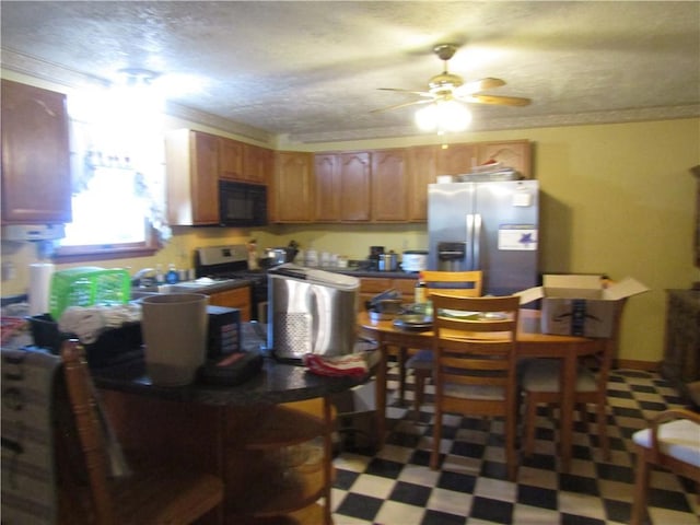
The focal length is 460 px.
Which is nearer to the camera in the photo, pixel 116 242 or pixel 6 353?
pixel 6 353

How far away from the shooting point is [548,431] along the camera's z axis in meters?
3.02

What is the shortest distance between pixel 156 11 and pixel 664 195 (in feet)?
14.2

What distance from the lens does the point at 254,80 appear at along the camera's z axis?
3.21 metres

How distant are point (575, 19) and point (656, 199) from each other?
8.86 feet

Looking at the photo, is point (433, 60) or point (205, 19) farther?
point (433, 60)

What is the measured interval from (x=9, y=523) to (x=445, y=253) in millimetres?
3612

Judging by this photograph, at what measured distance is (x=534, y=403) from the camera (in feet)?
8.22

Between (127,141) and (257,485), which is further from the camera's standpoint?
(127,141)

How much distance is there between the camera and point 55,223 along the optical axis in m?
2.76

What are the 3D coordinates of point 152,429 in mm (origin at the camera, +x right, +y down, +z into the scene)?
(-657, 555, 1522)

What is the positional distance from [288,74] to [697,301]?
3361 mm

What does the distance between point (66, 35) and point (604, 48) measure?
299cm

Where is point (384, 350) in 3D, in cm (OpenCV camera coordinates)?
(21, 54, 278)

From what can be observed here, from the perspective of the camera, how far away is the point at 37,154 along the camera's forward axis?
2.62 metres

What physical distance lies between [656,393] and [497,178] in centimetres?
217

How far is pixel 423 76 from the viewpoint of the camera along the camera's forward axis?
310cm

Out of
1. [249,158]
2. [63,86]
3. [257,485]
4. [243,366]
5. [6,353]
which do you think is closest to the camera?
[6,353]

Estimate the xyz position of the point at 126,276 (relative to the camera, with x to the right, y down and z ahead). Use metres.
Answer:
(-1.04, 0.06, 2.13)

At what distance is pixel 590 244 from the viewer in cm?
443

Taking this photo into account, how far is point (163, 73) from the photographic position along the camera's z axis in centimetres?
306

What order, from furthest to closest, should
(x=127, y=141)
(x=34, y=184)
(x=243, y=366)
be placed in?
(x=127, y=141) → (x=34, y=184) → (x=243, y=366)

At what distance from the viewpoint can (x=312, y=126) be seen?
4.86 m
